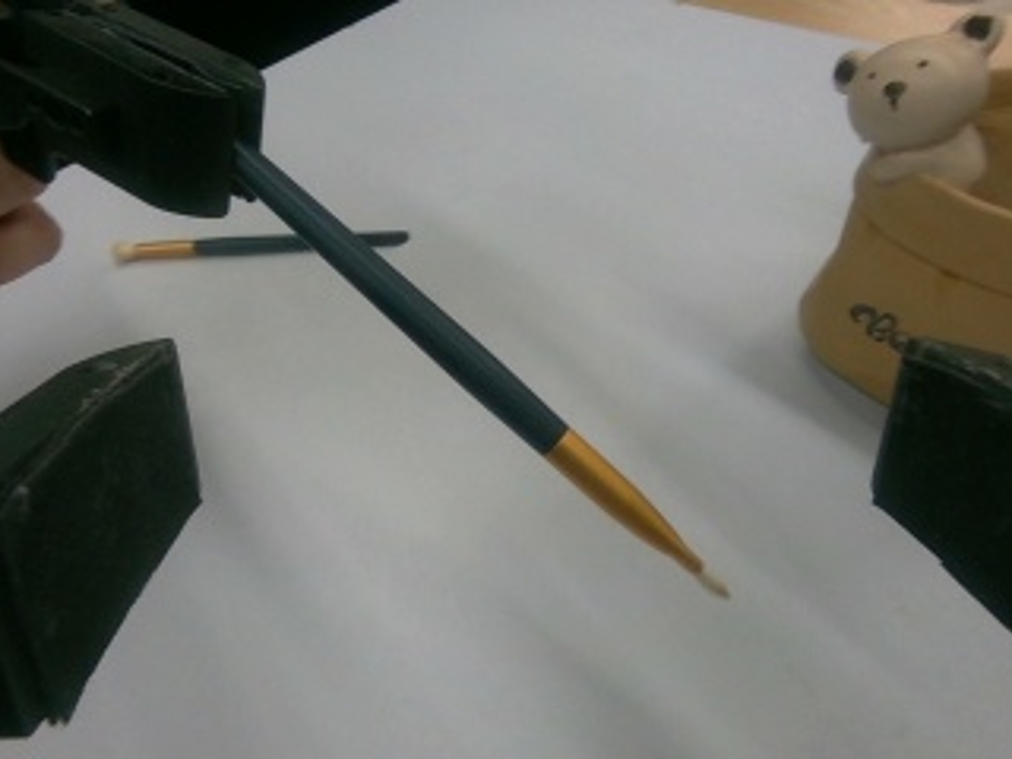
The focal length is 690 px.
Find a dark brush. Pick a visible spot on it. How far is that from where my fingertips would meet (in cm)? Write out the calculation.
Where the fingertips would meet: pixel (540, 419), depth ~ 11.2 cm
Dark brush: pixel (450, 346), depth ~ 12.2 cm
Forward = object depth - fingertip depth = 12.2 - 11.2 = 1.0 cm
Right of the fingertips ~ -1.5 cm
Down from the fingertips ~ -1.2 cm
Distance = sqrt(forward**2 + right**2 + down**2) = sqrt(1.0**2 + (-1.5)**2 + (-1.2)**2) = 2.2 cm
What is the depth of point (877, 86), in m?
0.16
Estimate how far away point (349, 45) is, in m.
0.48
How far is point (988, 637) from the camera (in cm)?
16.4
